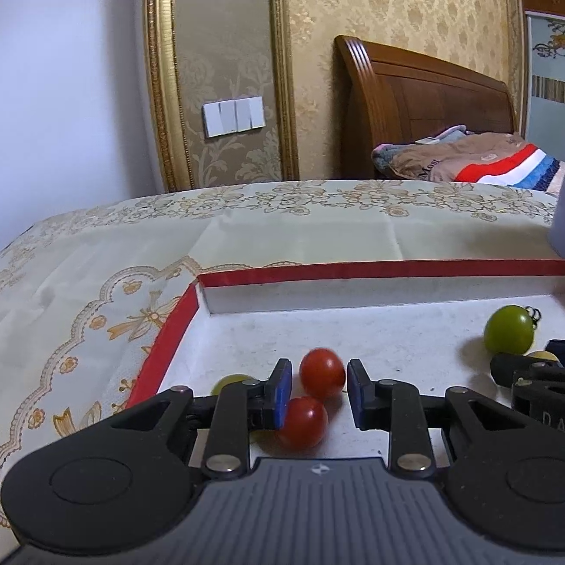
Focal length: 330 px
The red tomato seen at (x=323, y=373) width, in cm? Around 2.3 cm, I'd say.
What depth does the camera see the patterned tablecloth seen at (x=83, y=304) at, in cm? Roughly 25.7 cm.
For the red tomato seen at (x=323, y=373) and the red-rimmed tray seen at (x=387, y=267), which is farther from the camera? My answer is the red-rimmed tray.
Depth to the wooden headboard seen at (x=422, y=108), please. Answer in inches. Looks like 46.1 in.
